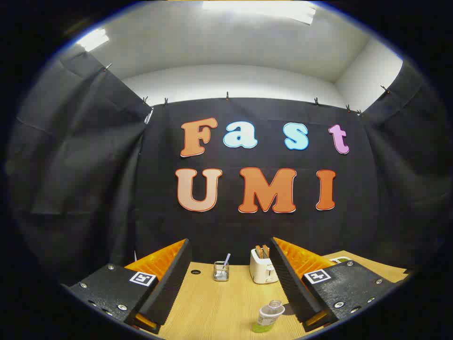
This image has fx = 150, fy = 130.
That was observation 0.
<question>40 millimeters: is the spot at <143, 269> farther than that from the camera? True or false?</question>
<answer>true</answer>
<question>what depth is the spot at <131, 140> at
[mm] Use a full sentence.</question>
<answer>The spot at <131, 140> appears at a camera distance of 948 millimeters.</answer>
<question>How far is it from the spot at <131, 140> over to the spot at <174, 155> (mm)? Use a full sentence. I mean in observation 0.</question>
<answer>A straight line from the spot at <131, 140> to the spot at <174, 155> would be 363 millimeters long.</answer>
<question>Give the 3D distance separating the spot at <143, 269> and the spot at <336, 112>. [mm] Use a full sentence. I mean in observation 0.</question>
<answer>From the spot at <143, 269> to the spot at <336, 112> it is 1675 millimeters.</answer>
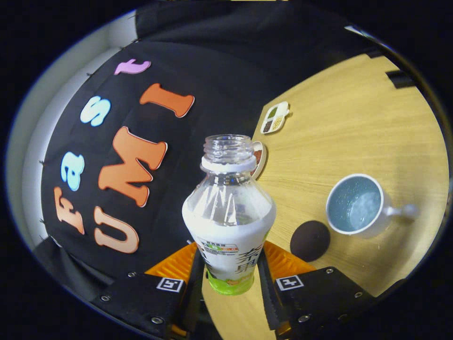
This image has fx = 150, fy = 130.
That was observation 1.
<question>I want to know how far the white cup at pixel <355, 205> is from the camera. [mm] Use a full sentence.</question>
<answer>By my estimate, the white cup at pixel <355, 205> is 153 millimeters from the camera.</answer>
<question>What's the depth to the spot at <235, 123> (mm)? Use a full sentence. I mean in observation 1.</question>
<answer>The depth of the spot at <235, 123> is 804 millimeters.</answer>
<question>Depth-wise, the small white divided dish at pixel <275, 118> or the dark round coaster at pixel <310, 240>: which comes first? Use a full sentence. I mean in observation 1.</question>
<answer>Measured from the camera, the closer of the small white divided dish at pixel <275, 118> and the dark round coaster at pixel <310, 240> is the dark round coaster.</answer>
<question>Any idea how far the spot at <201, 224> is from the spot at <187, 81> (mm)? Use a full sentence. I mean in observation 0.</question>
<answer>The segment joining the spot at <201, 224> and the spot at <187, 81> has a length of 1732 millimeters.</answer>
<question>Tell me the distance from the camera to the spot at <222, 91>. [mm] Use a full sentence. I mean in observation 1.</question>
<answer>The spot at <222, 91> is at a depth of 799 millimeters.</answer>
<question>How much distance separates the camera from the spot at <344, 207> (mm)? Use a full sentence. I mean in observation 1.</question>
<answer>Measured from the camera, the spot at <344, 207> is 149 millimeters away.</answer>
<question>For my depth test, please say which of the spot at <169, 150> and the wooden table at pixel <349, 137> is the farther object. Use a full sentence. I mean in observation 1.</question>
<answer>Between the spot at <169, 150> and the wooden table at pixel <349, 137>, the more distant from the lens is the spot at <169, 150>.</answer>
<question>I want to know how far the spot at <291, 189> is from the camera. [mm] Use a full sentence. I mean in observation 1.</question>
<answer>In camera coordinates, the spot at <291, 189> has a depth of 359 millimeters.</answer>
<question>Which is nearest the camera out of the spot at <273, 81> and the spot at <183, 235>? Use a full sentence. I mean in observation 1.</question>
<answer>The nearer to the camera, of the spot at <273, 81> and the spot at <183, 235>, is the spot at <183, 235>.</answer>
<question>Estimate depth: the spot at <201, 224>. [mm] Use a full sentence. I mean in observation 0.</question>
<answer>The z-distance from the camera to the spot at <201, 224> is 852 millimeters.</answer>
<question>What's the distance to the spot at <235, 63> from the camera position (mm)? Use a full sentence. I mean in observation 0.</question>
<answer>The spot at <235, 63> has a depth from the camera of 1654 millimeters.</answer>
